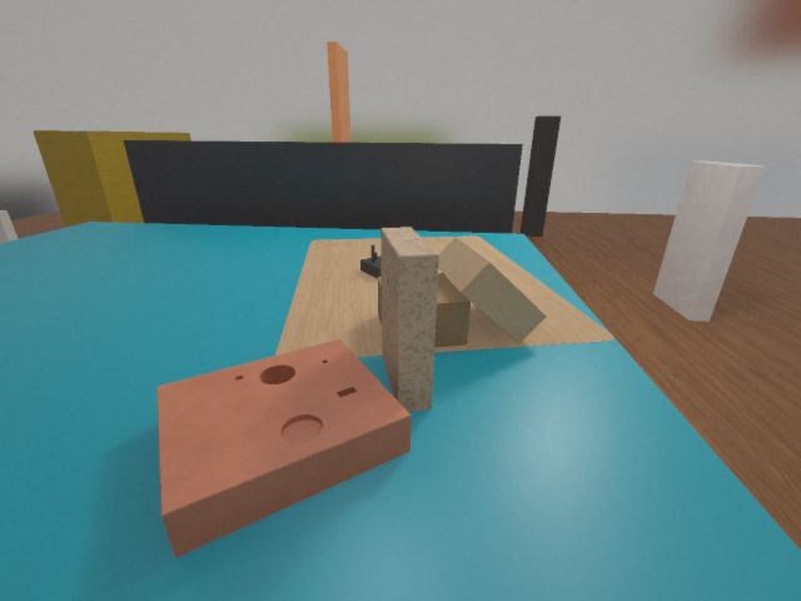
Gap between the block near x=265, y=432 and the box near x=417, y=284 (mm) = 13
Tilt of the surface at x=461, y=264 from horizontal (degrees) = 48
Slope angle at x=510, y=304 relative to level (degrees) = 90
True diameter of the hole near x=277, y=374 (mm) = 28
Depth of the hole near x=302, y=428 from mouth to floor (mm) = 5
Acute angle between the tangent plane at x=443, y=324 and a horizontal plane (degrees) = 90
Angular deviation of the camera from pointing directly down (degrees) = 67
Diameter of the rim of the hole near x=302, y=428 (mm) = 27
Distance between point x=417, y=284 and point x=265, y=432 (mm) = 141
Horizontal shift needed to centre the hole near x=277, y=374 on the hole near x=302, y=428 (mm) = 71
